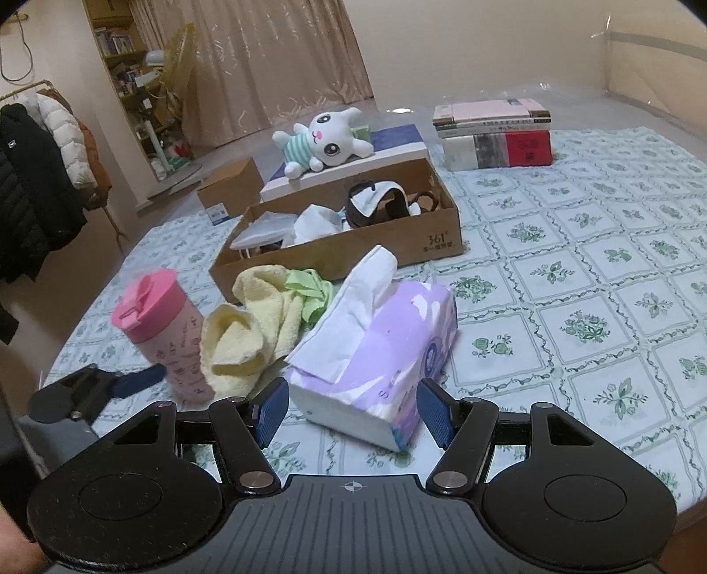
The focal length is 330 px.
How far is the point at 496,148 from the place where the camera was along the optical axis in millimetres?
547

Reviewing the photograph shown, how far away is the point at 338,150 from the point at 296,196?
13.4 cm

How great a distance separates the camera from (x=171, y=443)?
2.46 inches

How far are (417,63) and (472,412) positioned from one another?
1517mm

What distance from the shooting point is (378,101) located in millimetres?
1266

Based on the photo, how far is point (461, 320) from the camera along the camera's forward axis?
323 mm

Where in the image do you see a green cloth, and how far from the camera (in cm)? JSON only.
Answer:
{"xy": [312, 291], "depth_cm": 38.9}

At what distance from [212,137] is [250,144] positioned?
0.646 meters

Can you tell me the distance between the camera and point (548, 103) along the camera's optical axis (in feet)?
2.847

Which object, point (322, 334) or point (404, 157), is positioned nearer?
point (322, 334)

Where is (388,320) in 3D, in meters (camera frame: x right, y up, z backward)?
(0.028, -0.012, -0.254)

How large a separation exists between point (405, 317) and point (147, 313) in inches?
9.26

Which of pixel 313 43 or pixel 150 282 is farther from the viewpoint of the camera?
pixel 313 43

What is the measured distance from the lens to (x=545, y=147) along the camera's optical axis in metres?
0.507

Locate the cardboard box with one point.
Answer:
(397, 247)

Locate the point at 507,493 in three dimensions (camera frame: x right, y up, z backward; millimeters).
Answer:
(29, -35, -49)

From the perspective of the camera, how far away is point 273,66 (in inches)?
67.66

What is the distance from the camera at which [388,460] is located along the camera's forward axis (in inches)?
9.47

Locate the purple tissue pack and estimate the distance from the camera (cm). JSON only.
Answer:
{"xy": [379, 349], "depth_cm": 23.8}

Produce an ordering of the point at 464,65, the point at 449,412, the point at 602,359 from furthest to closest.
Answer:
the point at 464,65 > the point at 602,359 > the point at 449,412
